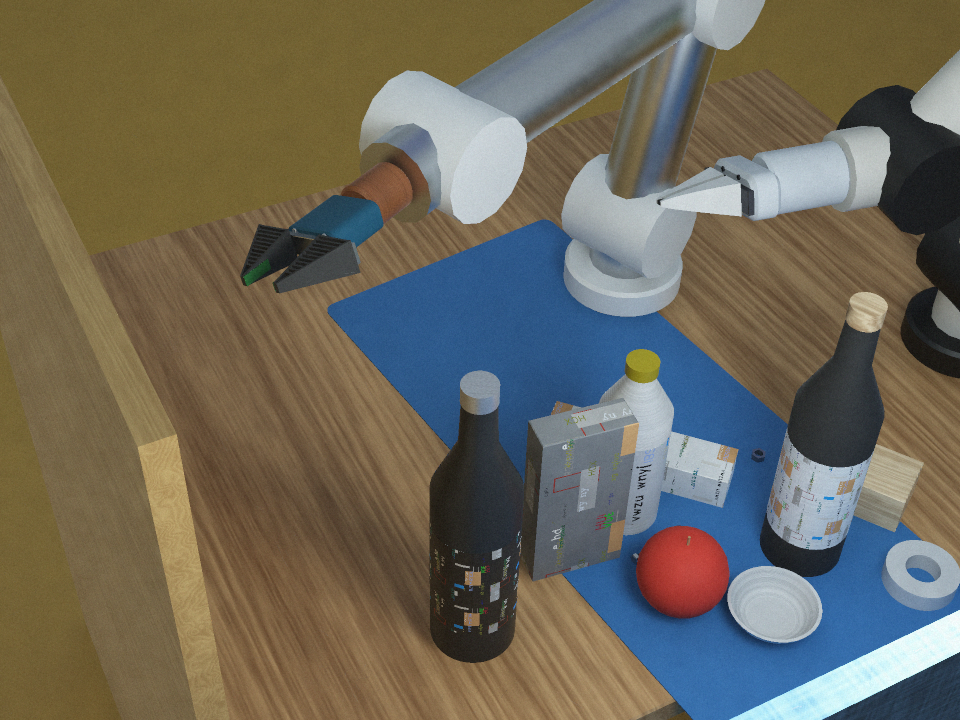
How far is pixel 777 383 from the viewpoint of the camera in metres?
1.458

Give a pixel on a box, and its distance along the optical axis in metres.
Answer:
(577, 487), 1.184 metres

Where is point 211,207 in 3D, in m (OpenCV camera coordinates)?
(-0.542, -0.308, 2.754)

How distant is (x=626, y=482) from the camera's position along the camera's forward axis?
3.948ft

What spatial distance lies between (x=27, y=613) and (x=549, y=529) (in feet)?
3.644

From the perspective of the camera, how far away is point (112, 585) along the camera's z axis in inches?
46.39

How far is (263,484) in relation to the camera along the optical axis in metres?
1.336

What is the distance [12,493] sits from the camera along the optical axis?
2.186m

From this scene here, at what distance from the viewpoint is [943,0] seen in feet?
11.352

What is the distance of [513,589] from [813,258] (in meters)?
0.672

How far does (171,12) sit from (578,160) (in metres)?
1.897

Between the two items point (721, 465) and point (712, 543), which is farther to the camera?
point (721, 465)

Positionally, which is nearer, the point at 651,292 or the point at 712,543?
the point at 712,543

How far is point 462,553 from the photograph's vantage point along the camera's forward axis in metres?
1.090

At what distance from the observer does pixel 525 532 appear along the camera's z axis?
1.240m

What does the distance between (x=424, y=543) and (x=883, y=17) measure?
256.6 cm

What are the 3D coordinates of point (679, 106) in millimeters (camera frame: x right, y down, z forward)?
(206, -262, 1409)

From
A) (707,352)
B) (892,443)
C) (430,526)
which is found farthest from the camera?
(707,352)
